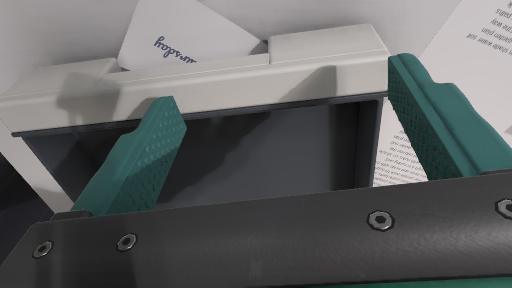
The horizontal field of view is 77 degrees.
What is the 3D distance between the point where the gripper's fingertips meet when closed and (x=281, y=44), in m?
0.071

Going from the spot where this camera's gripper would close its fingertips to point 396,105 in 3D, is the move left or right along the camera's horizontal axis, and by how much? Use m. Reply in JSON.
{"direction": "right", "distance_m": 0.046}

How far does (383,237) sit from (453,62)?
243mm

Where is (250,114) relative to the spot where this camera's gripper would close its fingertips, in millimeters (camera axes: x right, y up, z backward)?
(-14, 1, -109)

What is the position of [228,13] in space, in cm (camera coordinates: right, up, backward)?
(-1.9, 9.1, -22.7)

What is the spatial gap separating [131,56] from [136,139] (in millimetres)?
145

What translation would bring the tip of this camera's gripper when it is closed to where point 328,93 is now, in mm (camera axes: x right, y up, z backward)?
(33, 8, -42)

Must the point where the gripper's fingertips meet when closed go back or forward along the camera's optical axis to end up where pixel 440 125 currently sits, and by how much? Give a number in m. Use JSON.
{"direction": "back", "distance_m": 0.057}

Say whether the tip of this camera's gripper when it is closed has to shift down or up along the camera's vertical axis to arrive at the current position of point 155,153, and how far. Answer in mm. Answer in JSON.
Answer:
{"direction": "down", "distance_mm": 26}

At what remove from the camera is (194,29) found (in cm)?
23.4

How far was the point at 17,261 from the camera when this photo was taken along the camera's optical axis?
71 mm

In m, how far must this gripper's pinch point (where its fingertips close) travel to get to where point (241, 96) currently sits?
0.049

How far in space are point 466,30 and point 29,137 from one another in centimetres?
31.9

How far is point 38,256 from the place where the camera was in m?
0.070

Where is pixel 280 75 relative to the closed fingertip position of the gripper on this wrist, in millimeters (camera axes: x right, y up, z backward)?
(4, 17, -35)

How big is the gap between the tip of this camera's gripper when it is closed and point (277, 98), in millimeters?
46

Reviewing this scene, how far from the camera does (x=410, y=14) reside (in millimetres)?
224

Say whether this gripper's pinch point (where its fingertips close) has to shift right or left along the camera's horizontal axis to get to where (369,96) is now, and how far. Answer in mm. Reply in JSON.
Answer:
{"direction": "right", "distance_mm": 58}

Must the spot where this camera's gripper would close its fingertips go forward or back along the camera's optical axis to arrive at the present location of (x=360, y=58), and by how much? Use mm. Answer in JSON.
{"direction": "forward", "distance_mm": 29}

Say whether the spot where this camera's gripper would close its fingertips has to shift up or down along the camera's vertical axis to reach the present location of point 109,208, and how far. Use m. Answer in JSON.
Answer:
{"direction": "down", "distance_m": 0.042}
